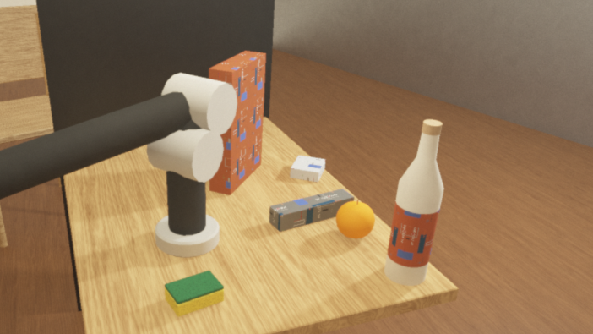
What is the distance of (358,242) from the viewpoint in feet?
3.703

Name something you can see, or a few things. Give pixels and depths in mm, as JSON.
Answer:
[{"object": "box", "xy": [245, 121], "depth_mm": 1279}, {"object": "sponge", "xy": [193, 292], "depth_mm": 887}, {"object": "bottle", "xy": [416, 212], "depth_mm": 943}]

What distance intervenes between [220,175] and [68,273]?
41.41 inches

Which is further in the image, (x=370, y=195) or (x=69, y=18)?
(x=370, y=195)

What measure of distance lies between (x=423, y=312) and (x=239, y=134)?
41.96 inches

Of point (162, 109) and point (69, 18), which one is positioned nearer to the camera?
point (162, 109)

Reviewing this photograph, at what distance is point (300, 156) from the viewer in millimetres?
1442

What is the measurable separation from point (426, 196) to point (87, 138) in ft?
1.873

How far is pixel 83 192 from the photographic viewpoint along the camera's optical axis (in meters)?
1.241

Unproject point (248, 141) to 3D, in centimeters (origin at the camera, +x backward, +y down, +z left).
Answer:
(-132.6, -6.2, 11.6)

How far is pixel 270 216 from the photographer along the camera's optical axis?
1.164 meters

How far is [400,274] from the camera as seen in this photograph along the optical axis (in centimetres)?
99.9

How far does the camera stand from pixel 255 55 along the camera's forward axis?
1.301 m

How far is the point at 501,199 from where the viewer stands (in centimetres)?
279.1

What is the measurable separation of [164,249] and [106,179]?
0.368 m

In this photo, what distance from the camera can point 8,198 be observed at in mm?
2459

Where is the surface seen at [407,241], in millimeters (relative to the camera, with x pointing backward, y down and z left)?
(-969, 131, -195)
